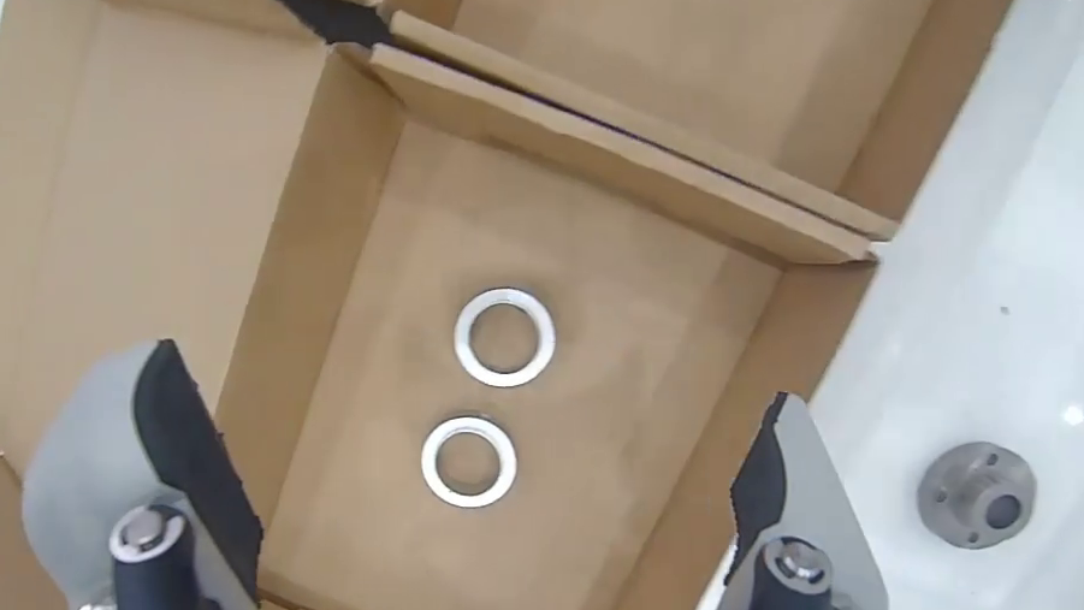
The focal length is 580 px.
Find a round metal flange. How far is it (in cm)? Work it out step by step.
Location: (976, 496)
Endpoints: (953, 545), (1002, 447)
Size in the image = √((1002 − 953)² + (545 − 447)²) = 110 px
True size ≈ 5.5 cm
Distance = focal length × true size ÷ size in the image = 580 × 5.5 ÷ 110 = 29.0 cm
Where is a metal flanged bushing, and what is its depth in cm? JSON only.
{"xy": [495, 297], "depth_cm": 28.4}
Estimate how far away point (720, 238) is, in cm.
27.7
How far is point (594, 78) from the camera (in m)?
0.271
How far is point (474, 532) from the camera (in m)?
0.321
